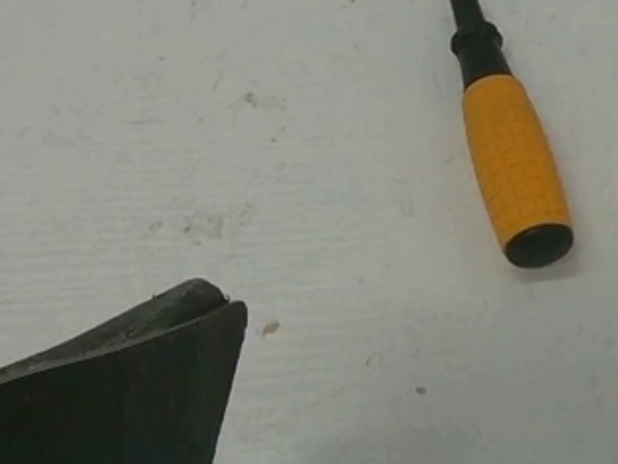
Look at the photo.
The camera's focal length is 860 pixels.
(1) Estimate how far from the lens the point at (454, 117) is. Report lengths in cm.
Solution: 25.5 cm
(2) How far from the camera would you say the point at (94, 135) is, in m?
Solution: 0.267 m
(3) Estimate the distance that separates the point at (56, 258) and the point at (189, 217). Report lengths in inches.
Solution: 1.4 in
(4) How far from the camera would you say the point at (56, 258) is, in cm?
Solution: 24.9 cm
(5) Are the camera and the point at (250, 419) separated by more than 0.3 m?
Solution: no
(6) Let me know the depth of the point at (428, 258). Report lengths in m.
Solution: 0.234 m
